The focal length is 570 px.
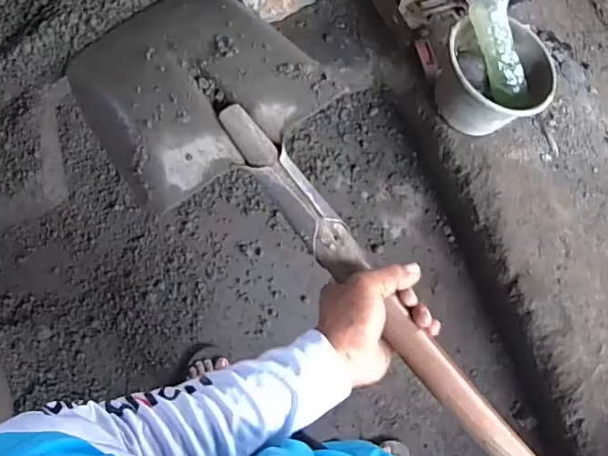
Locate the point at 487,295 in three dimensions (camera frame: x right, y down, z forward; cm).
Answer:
(45.6, 17.5, 135.7)

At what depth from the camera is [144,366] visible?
1329mm

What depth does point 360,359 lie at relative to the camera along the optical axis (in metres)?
0.46

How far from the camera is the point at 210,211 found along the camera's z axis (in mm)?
1456

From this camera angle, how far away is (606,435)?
112.6 centimetres

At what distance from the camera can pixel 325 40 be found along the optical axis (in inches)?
56.58

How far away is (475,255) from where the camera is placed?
4.480ft

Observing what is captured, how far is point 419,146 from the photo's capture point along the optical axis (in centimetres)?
148.1

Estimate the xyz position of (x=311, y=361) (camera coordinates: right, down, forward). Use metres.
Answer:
(0.004, 0.107, 0.445)

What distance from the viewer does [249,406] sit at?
433 millimetres

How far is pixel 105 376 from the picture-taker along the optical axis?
4.355 feet
